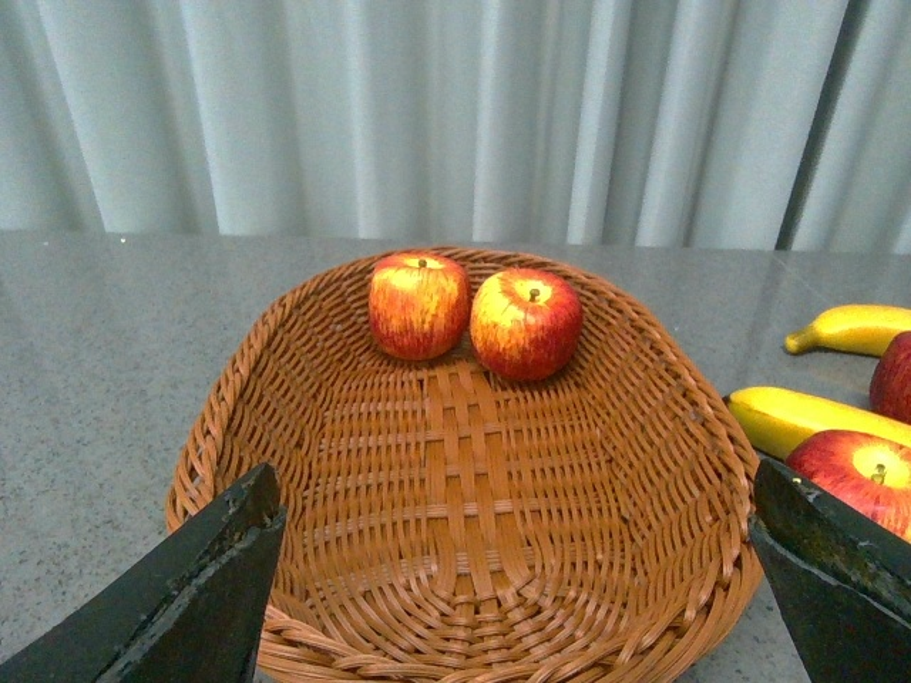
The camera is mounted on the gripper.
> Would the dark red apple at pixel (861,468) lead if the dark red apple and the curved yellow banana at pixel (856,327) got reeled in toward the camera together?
yes
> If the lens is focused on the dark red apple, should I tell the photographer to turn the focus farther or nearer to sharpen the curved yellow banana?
farther
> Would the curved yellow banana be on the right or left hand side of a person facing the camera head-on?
left
